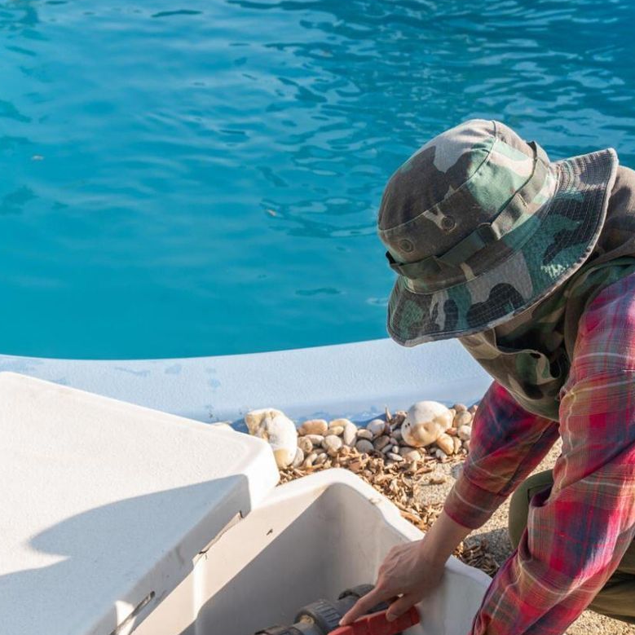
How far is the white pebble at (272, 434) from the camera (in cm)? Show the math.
Endpoints: (252, 410), (297, 464)
Physical span: about 16.6 cm
Apparent span = sqrt((297 - 252)^2 + (464 - 410)^2) = 70 px
Focal length: about 1250 px
Depth = focal length * physical span / apparent span = 1250 * 16.6 / 70 = 296.4 cm
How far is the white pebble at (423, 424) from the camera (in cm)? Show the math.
Endpoints: (402, 425), (453, 424)
Physical span: about 12.1 cm
Apparent span = sqrt((453 - 402)^2 + (425 - 424)^2) = 51 px
Depth = focal length * physical span / apparent span = 1250 * 12.1 / 51 = 296.6 cm
